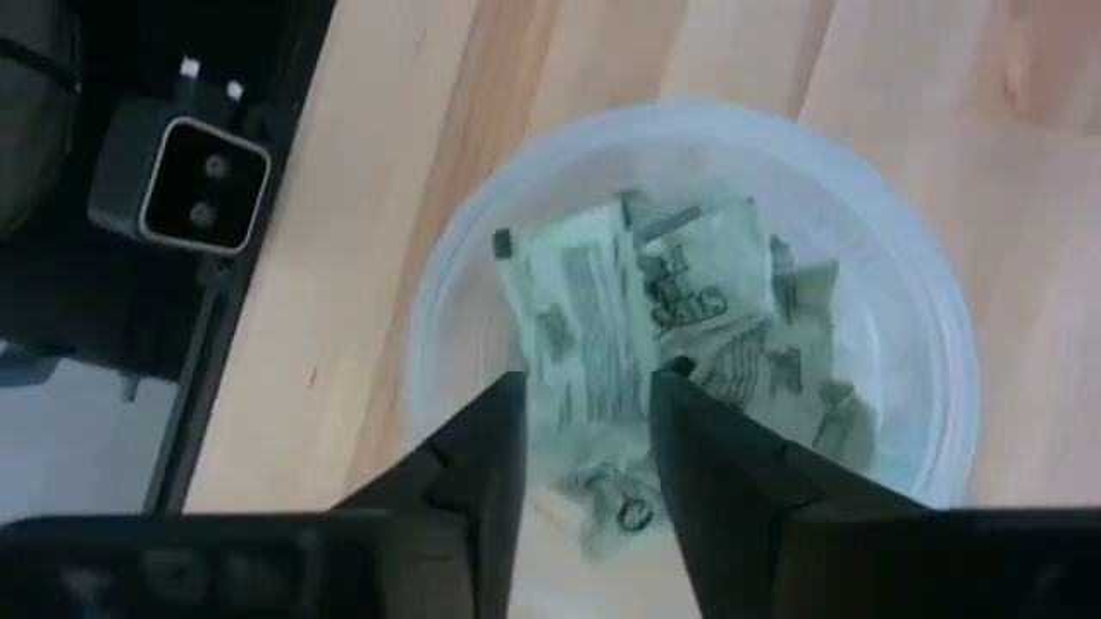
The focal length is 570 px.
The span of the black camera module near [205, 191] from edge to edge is 1.5 in.
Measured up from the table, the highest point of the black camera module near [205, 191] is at 1.9 in.
